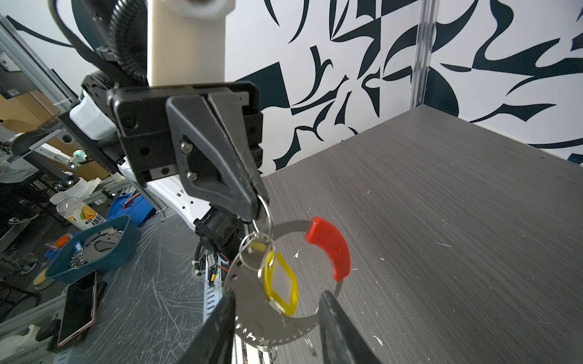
1. What's the range from the camera to the blue bin seen at 94,249?
26.0 in
2. Tell me the depth offset from point 380,299 to the phone seen at 77,308.
6.2 in
3. how far apart point 202,282 and the blue bin seen at 94,249
17.6 in
4. Depth to point 202,282, please.
19.4 in
5. Checking: how far is the phone seen at 77,308 from point 53,124?
20.0 in
